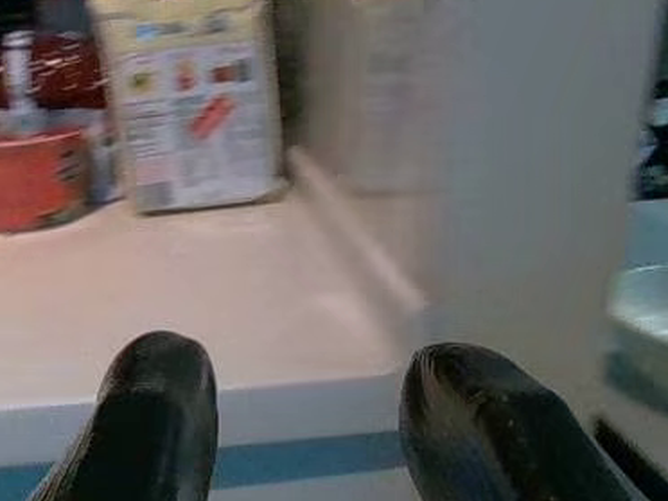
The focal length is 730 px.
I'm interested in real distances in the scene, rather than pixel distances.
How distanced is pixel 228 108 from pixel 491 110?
346 mm

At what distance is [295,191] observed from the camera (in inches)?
26.45

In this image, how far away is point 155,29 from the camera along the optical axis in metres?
0.59

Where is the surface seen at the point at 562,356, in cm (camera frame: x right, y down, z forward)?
(10.9, 5.1, 35.7)

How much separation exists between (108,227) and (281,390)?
1.078 ft

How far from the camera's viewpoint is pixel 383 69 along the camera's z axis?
0.39m

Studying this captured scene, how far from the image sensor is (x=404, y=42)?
1.134ft

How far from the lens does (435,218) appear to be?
32.4cm

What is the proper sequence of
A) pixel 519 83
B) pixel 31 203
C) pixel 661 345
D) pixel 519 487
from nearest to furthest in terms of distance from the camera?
pixel 519 487, pixel 519 83, pixel 661 345, pixel 31 203

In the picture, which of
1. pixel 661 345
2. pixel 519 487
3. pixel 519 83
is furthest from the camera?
pixel 661 345

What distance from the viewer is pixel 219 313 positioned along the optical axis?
1.380 feet

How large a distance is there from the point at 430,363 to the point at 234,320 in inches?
12.75

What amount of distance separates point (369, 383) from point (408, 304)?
42mm

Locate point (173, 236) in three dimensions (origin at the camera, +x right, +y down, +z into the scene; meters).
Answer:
(-0.129, -0.012, 0.572)

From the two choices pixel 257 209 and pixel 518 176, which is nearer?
pixel 518 176

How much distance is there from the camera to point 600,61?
31.2 centimetres

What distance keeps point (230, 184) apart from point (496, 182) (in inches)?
13.89

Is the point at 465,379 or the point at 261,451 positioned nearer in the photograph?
the point at 465,379

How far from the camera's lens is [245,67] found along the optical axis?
0.61 meters

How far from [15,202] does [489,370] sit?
582 millimetres

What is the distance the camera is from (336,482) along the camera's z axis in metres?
0.36

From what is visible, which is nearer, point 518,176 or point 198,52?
point 518,176

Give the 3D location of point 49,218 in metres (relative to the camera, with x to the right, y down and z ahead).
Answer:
(-0.247, -0.029, 0.609)
